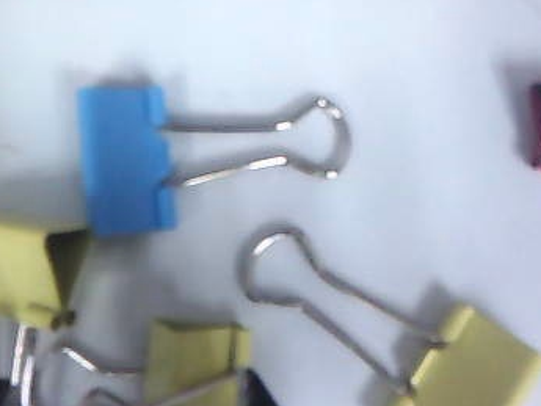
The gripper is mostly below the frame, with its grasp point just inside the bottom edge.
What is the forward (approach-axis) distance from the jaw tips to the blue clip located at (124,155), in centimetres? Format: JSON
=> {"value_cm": 3.8}
